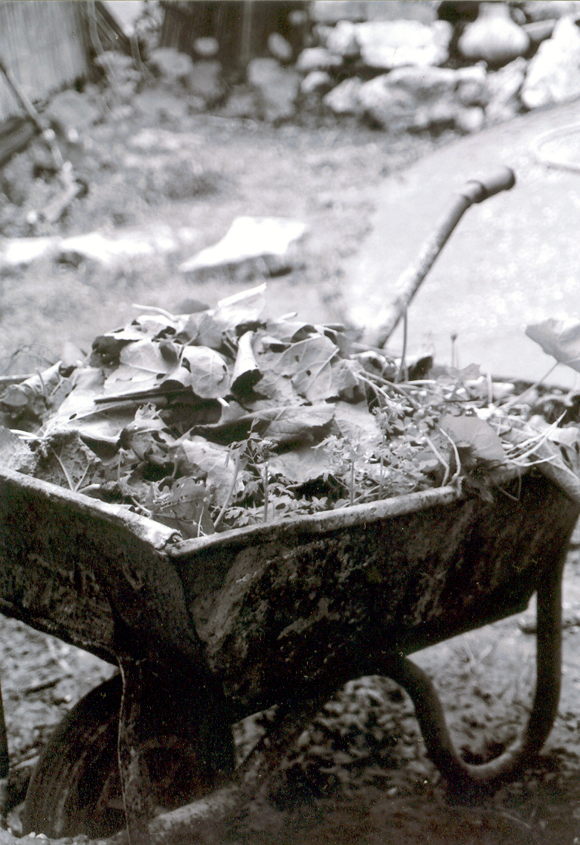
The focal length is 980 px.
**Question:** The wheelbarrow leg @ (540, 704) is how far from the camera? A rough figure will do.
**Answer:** about 1.53 m

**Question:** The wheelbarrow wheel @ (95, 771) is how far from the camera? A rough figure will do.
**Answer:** about 1.40 m

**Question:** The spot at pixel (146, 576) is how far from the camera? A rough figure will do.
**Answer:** about 1.17 m

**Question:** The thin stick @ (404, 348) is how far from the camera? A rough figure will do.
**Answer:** about 1.46 m

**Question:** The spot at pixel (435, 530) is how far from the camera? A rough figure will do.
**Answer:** about 1.28 m

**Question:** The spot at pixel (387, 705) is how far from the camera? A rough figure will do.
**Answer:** about 1.84 m

